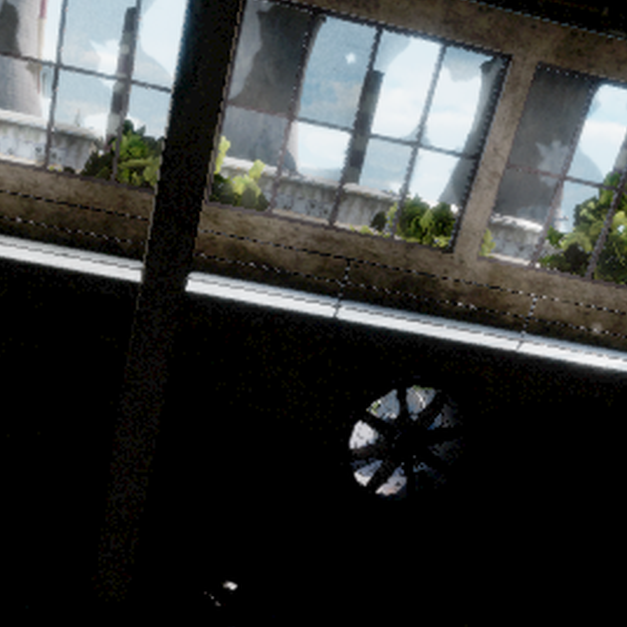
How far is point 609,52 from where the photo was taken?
12.1 meters

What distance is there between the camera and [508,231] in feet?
198

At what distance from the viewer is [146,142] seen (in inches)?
990

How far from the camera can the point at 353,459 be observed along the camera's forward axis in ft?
39.8

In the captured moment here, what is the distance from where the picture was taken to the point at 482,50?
1173cm

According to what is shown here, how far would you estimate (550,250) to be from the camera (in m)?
61.2

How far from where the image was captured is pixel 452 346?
9616 millimetres

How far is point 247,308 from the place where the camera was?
29.2 ft

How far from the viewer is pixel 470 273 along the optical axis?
39.8ft
